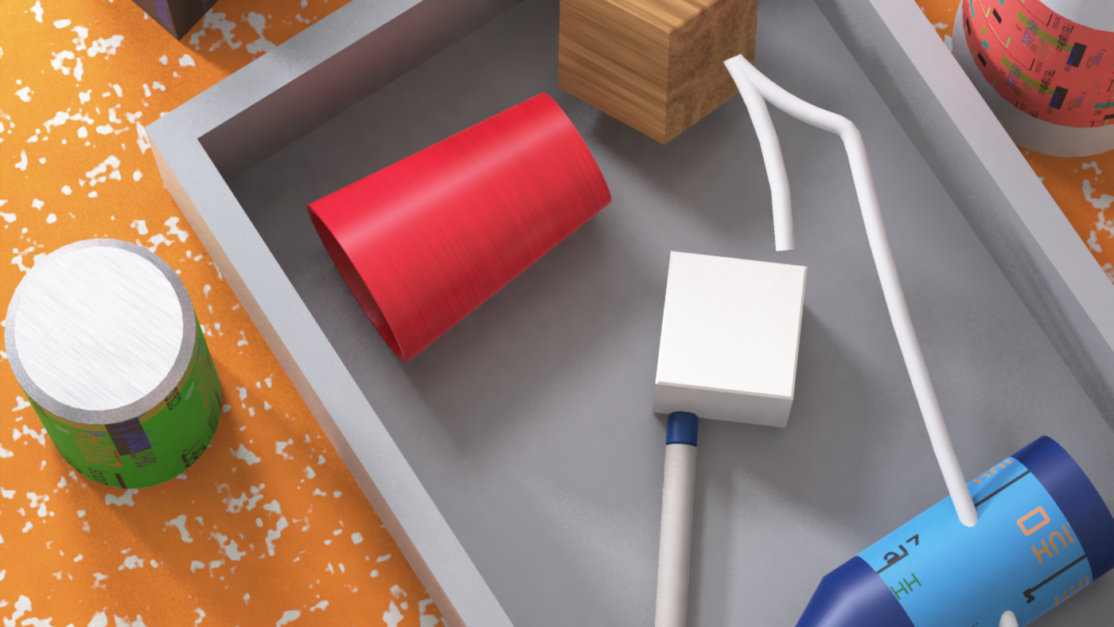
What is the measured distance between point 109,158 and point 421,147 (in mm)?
118

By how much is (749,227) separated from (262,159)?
0.185 metres

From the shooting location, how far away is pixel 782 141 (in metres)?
1.536

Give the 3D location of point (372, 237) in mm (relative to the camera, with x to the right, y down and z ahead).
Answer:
(-66, -27, 1458)

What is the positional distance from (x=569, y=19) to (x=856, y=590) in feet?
0.773

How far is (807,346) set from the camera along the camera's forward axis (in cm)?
151.8

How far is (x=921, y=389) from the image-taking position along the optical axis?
144.9 centimetres

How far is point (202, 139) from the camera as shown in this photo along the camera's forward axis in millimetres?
1466

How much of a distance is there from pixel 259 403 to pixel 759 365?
0.629ft

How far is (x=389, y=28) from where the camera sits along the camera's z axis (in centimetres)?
148.0

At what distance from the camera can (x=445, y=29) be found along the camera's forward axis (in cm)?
152.3

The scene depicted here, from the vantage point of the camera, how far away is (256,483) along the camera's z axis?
1508 millimetres

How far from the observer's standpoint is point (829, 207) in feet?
5.021

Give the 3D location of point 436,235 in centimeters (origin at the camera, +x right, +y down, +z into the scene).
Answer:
(-4.3, -2.8, 146.1)

